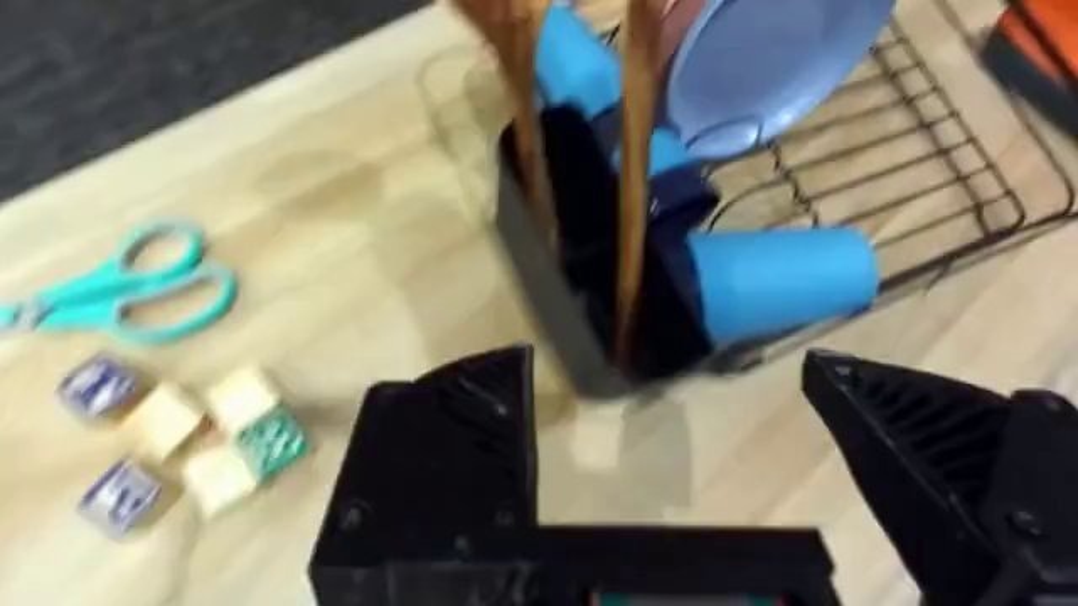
<question>ok so the rack and the plate, which one is further away from the camera in this shot</question>
<answer>The rack</answer>
<question>Before I go further, how long is the blue cup?</question>
<answer>10.3 centimeters</answer>
<question>need width of the blue cup</question>
<answer>5.9 centimeters</answer>
<question>which one is more distant the worktop or the blue cup</question>
<answer>The worktop</answer>
